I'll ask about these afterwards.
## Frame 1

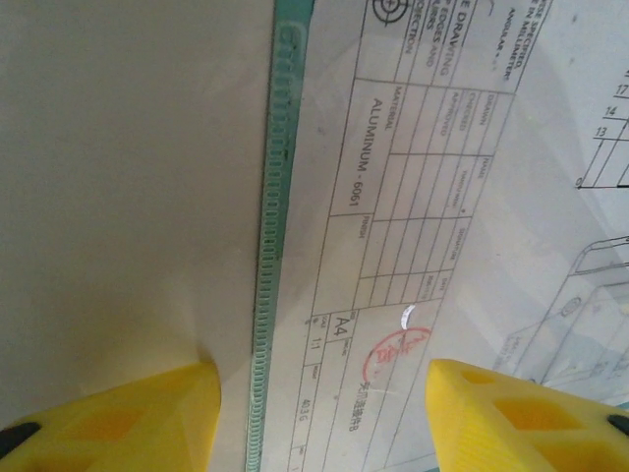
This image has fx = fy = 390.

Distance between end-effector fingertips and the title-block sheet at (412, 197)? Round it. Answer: Approximately 5 cm.
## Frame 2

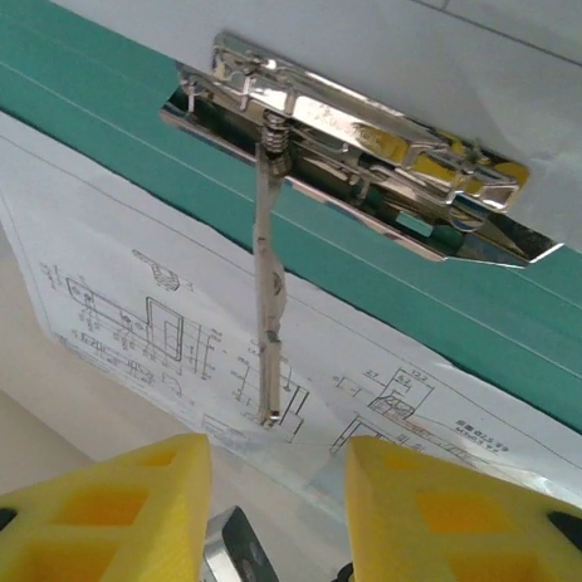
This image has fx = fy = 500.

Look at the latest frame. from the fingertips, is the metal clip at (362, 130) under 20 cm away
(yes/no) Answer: Yes.
